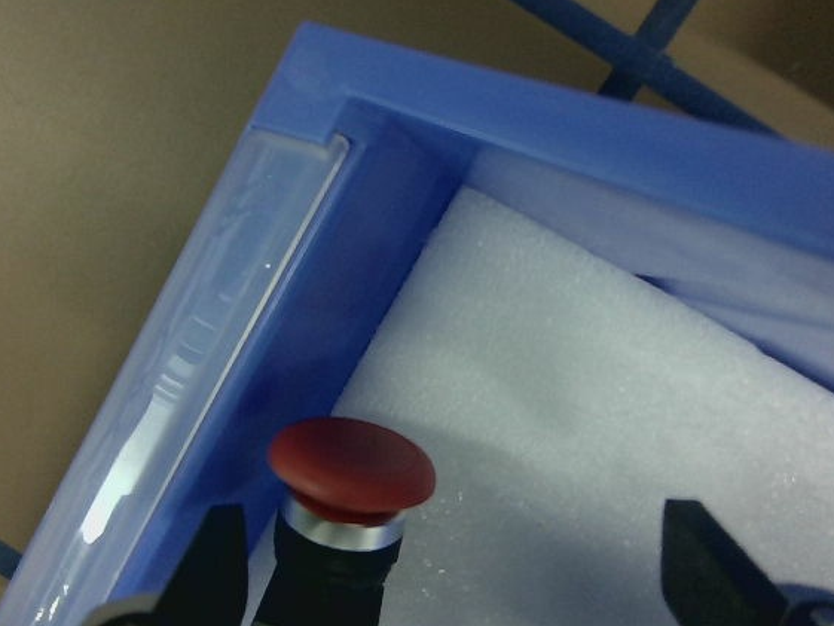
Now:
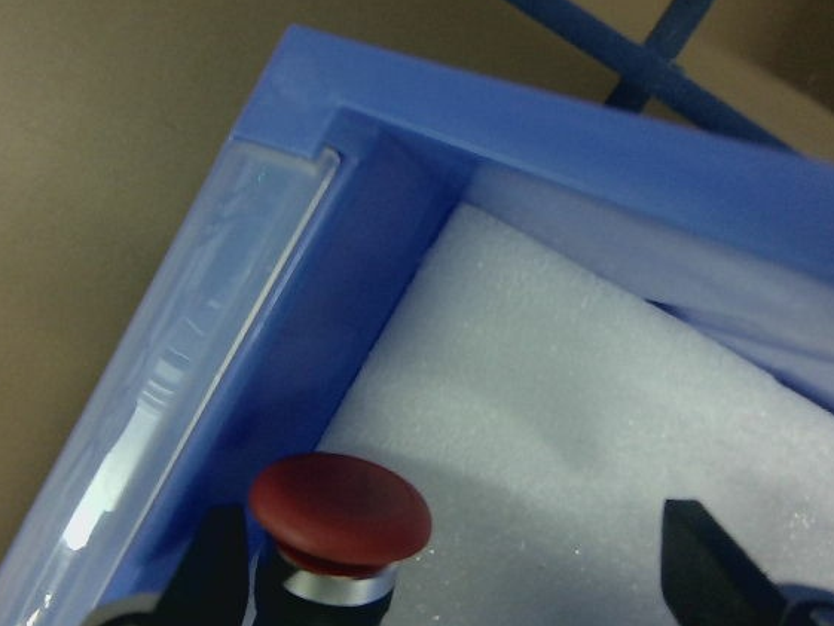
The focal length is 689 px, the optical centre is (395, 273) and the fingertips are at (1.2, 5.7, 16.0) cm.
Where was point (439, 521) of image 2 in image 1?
[443, 481]
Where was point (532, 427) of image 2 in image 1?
[530, 394]
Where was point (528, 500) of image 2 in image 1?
[526, 462]
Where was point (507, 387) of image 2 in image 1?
[506, 357]
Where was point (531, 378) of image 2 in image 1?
[528, 348]
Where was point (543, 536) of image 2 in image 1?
[540, 495]
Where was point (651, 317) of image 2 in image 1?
[640, 291]
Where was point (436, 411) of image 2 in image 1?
[440, 379]
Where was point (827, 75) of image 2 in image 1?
[809, 63]
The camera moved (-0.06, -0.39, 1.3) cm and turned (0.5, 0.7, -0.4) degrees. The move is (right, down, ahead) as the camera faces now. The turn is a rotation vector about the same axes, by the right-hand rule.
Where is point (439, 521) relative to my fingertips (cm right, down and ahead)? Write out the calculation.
Same point in image 1: (443, 481)
Lens distortion: small
Corrected for the turn = (443, 481) rotated by (-0.5, -0.7, 0.4) degrees = (433, 488)
Shift in y = 488 - 521 = -33 px
Pixels from centre = 488 - 273 = 215 px
Depth = (focal length × move down - pixels from centre × move ahead) / shift = (689 × (-0.39) - 215 × 1.3) / (-33) = (-268.71 - 279.5) / (-33) = -548.21 / (-33) = 16.6 cm
Right of the camera = (x - centre x) × depth / focal length = (439 - 395) × 16.6 / 689 = 1.1 cm
Down from the camera = (y - centre y) × depth / focal length = (521 - 273) × 16.6 / 689 = 6.0 cm
Offset = (right, down, depth) - fingertips = (1.1, 6.0, 16.6) - (1.2, 5.7, 16.0) = (-0.1, 0.3, 0.6) cm
Between the fingers? maybe
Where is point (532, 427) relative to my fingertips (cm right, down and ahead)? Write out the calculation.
Same point in image 1: (530, 394)
Lens distortion: small
Corrected for the turn = (530, 394) rotated by (-0.5, -0.7, 0.4) degrees = (521, 401)
Shift in y = 401 - 427 = -26 px
Pixels from centre = 401 - 273 = 128 px
Depth = (focal length × move down - pixels from centre × move ahead) / shift = (689 × (-0.39) - 128 × 1.3) / (-26) = (-268.71 - 166.4) / (-26) = -435.11 / (-26) = 16.7 cm
Right of the camera = (x - centre x) × depth / focal length = (532 - 395) × 16.7 / 689 = 3.3 cm
Down from the camera = (y - centre y) × depth / focal length = (427 - 273) × 16.7 / 689 = 3.7 cm
Offset = (right, down, depth) - fingertips = (3.3, 3.7, 16.7) - (1.2, 5.7, 16.0) = (2.1, -2.0, 0.7) cm
Between the fingers? no
